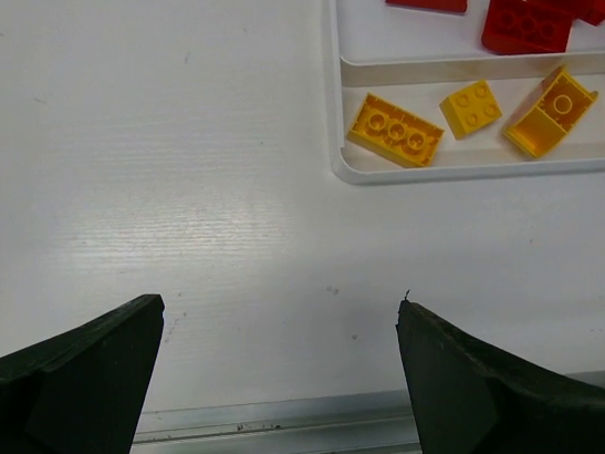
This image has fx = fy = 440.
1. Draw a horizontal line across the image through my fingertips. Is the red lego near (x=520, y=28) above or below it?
Above
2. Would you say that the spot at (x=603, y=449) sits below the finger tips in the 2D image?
Yep
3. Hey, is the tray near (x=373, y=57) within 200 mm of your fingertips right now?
Nope
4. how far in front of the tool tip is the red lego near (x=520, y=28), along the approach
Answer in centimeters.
25.4 cm
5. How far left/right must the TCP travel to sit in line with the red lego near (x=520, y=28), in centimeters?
17.0 cm right
